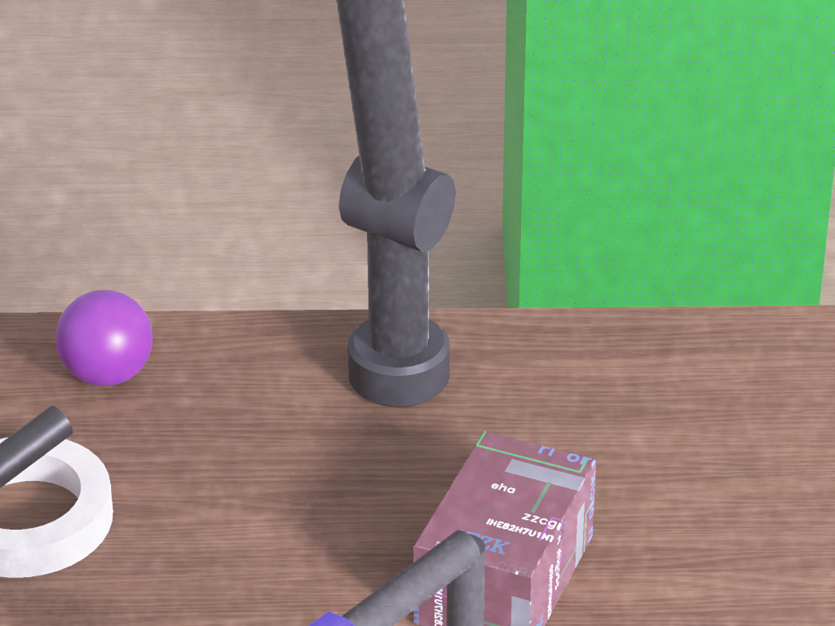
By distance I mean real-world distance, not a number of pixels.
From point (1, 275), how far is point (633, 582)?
1.748 m

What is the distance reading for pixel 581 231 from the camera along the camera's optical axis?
2884mm

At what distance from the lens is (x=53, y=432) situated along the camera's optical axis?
161.4 cm

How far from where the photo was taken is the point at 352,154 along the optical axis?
3.530m

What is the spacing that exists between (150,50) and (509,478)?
84.55 inches

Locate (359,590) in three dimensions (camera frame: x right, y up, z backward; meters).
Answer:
(-0.037, -0.176, -1.704)

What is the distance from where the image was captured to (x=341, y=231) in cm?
339.1

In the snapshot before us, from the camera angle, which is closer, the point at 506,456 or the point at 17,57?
the point at 506,456

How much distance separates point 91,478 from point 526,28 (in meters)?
1.101

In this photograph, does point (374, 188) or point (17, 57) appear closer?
point (374, 188)

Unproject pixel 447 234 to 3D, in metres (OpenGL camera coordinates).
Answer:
(0.038, 0.099, -3.385)

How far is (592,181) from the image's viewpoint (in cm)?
284.5

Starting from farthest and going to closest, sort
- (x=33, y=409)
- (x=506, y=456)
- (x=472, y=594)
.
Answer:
(x=33, y=409) → (x=506, y=456) → (x=472, y=594)

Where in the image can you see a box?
(515, 526)

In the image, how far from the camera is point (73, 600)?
1.697 meters

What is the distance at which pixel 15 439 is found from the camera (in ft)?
5.271

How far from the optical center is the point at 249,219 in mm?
3412

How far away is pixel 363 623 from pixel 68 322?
0.611 meters
